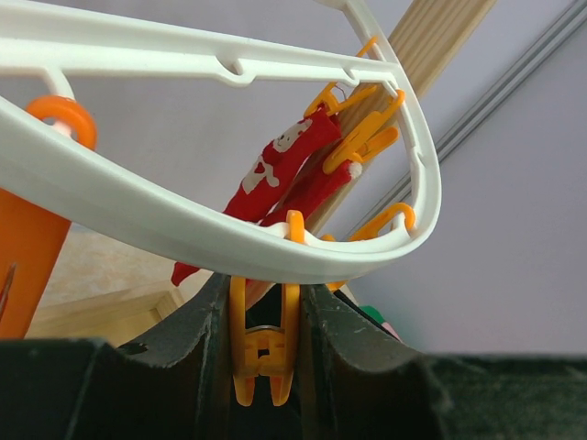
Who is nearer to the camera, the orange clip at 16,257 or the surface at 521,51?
That would be the orange clip at 16,257.

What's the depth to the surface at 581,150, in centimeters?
Somewhere near 69.9 cm.

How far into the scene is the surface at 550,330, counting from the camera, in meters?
About 0.699 m from the camera.

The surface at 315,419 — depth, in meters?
About 0.086 m from the camera.

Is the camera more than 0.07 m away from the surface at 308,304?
Yes.

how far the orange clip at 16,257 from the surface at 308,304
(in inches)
Straight line: 2.8 in.

